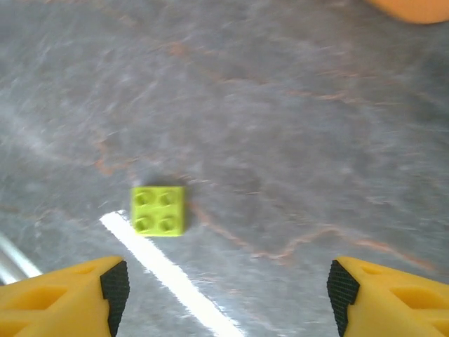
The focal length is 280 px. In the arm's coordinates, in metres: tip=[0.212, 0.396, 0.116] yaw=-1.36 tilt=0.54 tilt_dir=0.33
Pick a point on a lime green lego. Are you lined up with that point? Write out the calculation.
Lime green lego: pixel (156, 205)
Where the gripper would land: (237, 228)
Error right in the picture ≈ -0.051 m
Error up in the picture ≈ 0.017 m
Picture right, in the arm's axes = (cos(yaw), sin(yaw)) = (cos(-1.36), sin(-1.36)) = (0.209, -0.978)
Picture up, in the arm's axes = (-sin(yaw), cos(yaw)) = (0.978, 0.209)
Move = error right × picture right + error up × picture up = -0.051 × (0.209, -0.978) + 0.017 × (0.978, 0.209) = (0.006, 0.053) m
Goal = tip + move = (0.212, 0.396) + (0.006, 0.053) = (0.218, 0.449) m
Length of the move = √(0.006² + 0.053²) = 0.053 m
Lined up (within 0.02 m)? 0.053 ≥ 0.02, so no
